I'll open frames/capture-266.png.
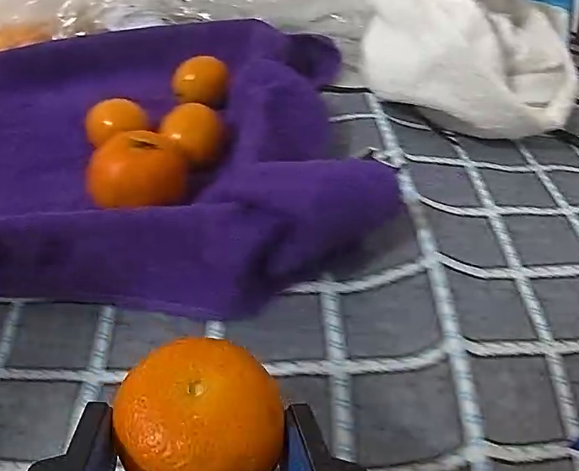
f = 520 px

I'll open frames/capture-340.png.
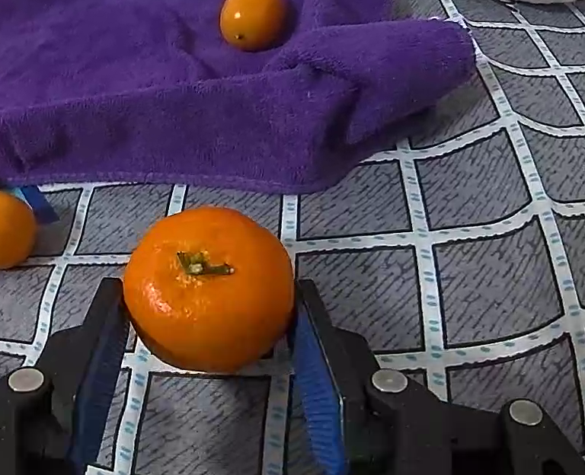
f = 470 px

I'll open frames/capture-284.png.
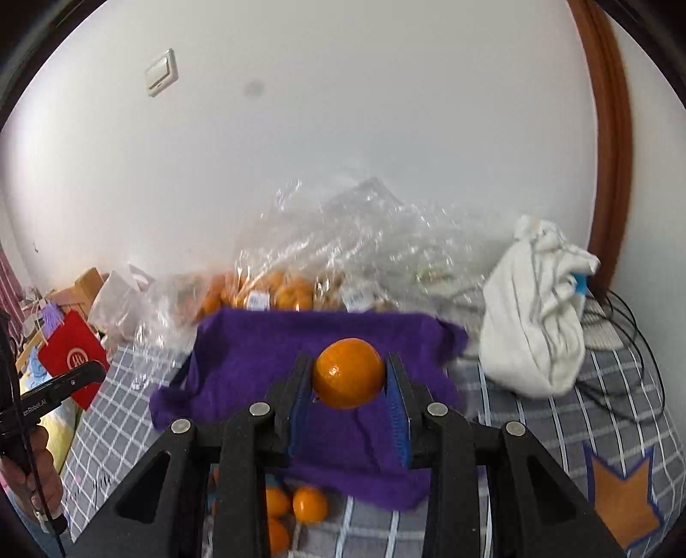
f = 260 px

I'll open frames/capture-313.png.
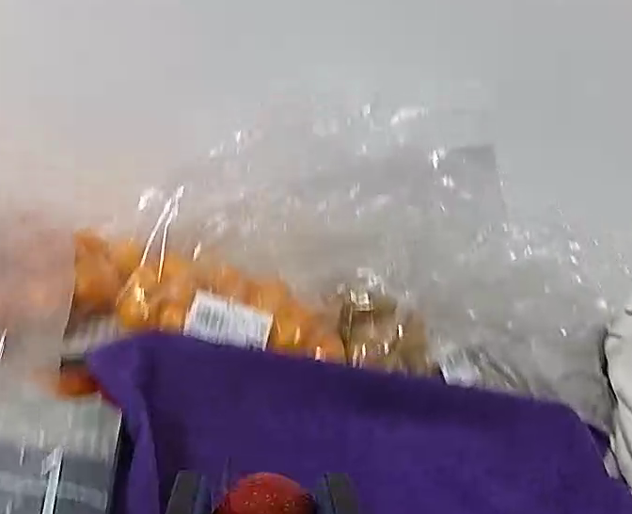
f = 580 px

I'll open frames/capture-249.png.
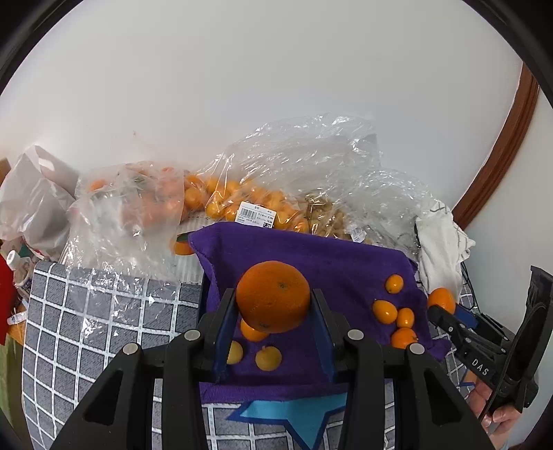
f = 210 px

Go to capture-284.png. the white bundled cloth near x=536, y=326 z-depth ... 8.4 in
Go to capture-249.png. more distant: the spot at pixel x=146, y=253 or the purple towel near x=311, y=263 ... The purple towel near x=311, y=263
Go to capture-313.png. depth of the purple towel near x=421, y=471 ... 13.9 in
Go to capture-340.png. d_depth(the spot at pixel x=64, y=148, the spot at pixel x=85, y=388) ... 3.8 in
